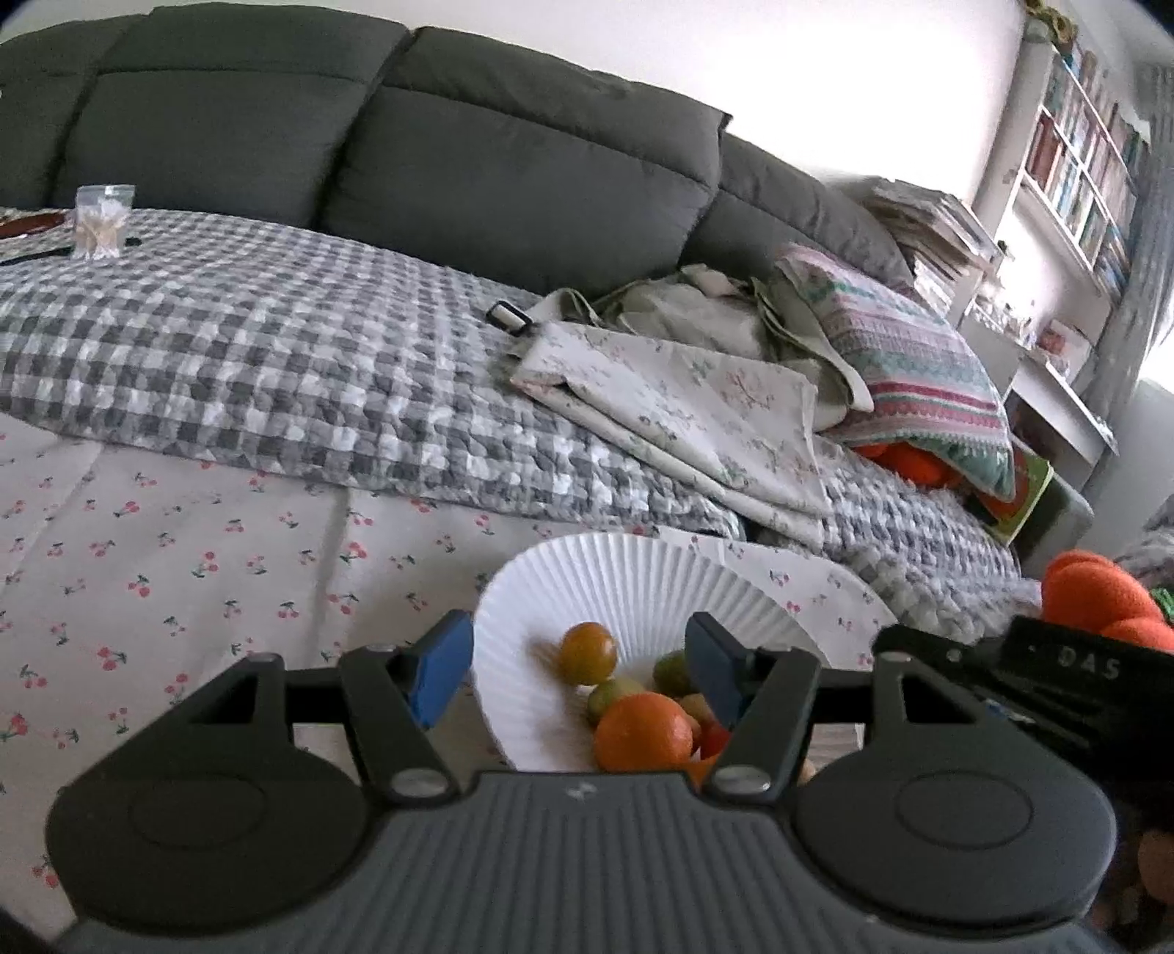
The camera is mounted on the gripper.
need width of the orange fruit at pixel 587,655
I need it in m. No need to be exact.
~0.03 metres

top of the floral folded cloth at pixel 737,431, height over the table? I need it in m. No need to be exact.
~0.07 metres

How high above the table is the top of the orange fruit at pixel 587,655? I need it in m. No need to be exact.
~0.03 metres

